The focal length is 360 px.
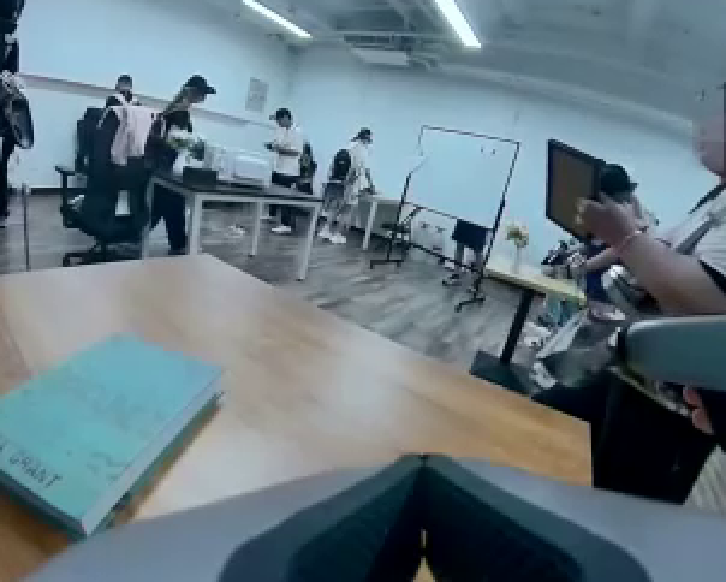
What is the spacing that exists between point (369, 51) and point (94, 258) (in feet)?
15.825

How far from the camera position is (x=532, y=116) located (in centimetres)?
420.5

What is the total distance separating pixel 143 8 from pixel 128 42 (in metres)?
0.513

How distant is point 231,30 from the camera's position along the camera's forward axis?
16.660ft

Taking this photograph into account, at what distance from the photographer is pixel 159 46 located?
4.322 meters

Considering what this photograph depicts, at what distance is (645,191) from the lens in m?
3.572

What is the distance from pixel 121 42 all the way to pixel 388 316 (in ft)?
16.532

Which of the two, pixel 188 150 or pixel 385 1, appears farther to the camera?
pixel 385 1

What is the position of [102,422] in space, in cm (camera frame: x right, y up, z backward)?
(-24.8, -12.4, -30.3)

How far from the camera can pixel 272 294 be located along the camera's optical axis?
80.7cm

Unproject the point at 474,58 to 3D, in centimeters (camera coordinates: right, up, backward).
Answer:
(147.2, 321.1, -427.3)

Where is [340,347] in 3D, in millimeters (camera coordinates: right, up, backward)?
(-41, -100, -639)

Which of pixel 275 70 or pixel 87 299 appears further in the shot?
pixel 275 70

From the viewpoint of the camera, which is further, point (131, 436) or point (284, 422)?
point (284, 422)

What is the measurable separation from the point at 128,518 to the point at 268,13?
573.6 cm

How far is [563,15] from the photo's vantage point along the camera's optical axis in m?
3.261

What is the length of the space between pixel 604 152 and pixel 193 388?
16.511ft

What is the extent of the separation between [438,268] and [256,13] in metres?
5.080

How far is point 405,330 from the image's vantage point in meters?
2.670

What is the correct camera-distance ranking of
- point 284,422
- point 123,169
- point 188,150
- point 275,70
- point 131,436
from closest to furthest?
point 131,436 < point 284,422 < point 123,169 < point 188,150 < point 275,70

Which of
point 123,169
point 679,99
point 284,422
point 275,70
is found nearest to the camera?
point 284,422

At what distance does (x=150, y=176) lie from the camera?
224.5 cm

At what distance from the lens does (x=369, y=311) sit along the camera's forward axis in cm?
289.4
